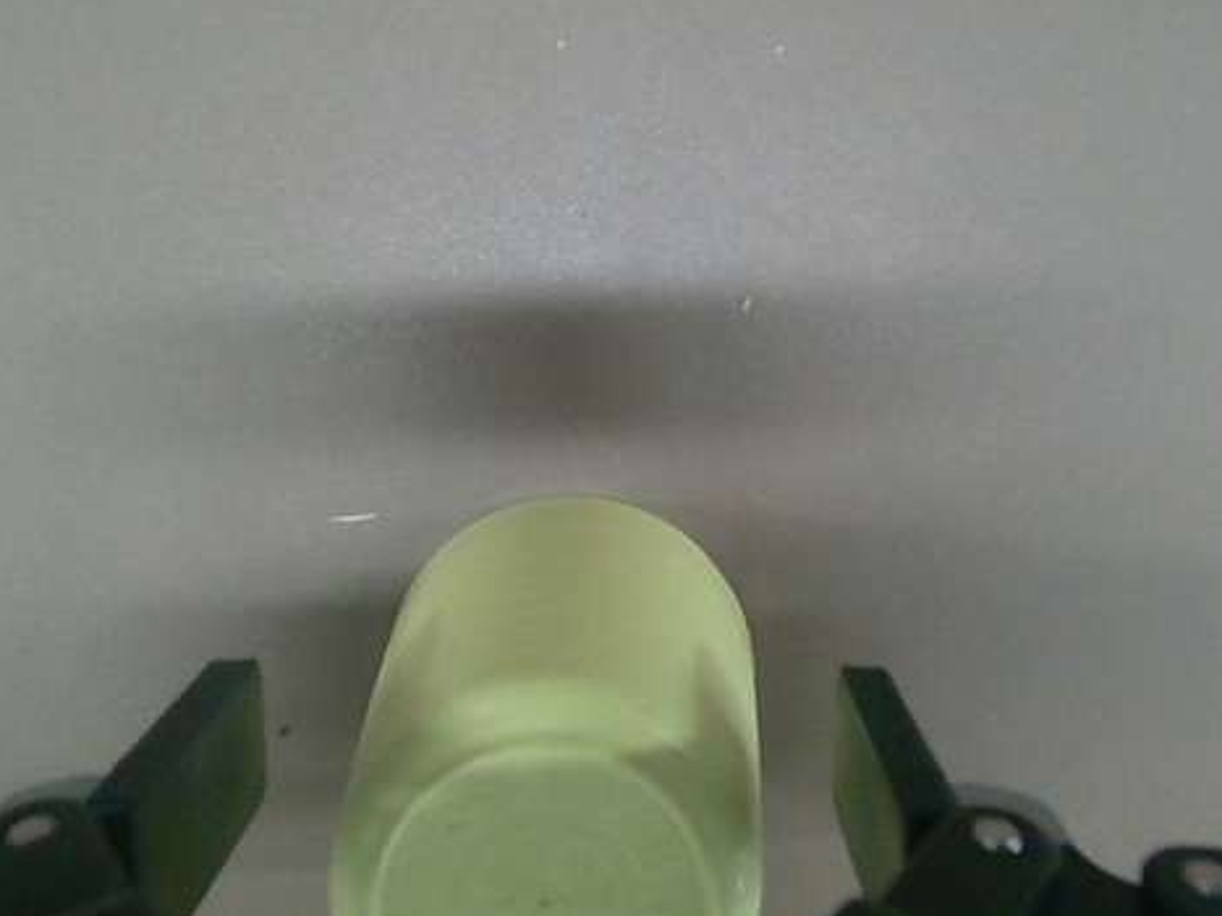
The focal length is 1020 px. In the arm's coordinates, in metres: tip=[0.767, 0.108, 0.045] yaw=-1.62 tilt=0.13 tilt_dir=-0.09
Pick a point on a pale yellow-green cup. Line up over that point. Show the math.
Pale yellow-green cup: at (553, 791)
Spot straight below the gripper: (560, 694)
Gap right in the picture ≈ 0.001 m
Gap up in the picture ≈ 0.000 m
Picture right, in the arm's axes = (cos(yaw), sin(yaw)) = (cos(-1.62), sin(-1.62)) = (-0.049, -0.999)
Picture up, in the arm's axes = (-sin(yaw), cos(yaw)) = (0.999, -0.049)
Move = gap right * picture right + gap up * picture up = 0.001 * (-0.049, -0.999) + 0.000 * (0.999, -0.049) = (0.000, -0.001) m
Target = tip + move = (0.767, 0.108) + (0.000, -0.001) = (0.767, 0.107) m
Length of the move = sqrt(0.000^2 + (-0.001)^2) = 0.001 m
Lined up before the move (within 0.02 m)? 0.001 < 0.02, so yes
